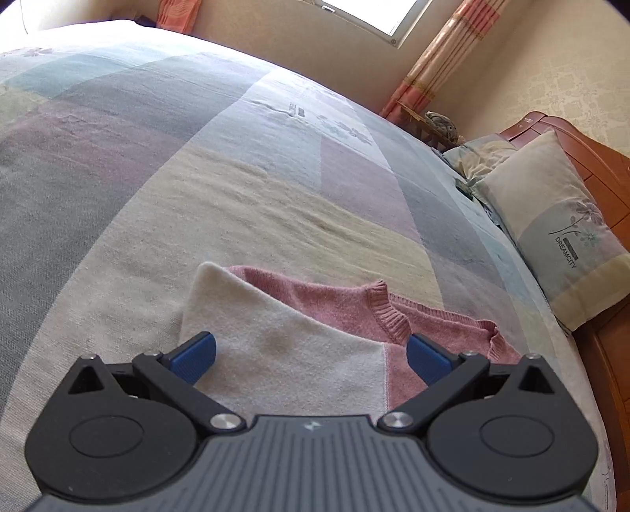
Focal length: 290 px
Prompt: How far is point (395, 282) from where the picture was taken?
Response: 312 millimeters

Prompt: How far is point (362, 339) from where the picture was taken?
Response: 223 millimeters

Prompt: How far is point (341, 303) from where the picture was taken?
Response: 246 millimeters

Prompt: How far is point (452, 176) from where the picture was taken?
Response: 1044 millimeters

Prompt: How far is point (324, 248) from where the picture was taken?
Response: 289 millimeters

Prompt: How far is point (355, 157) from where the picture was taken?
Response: 531 millimeters

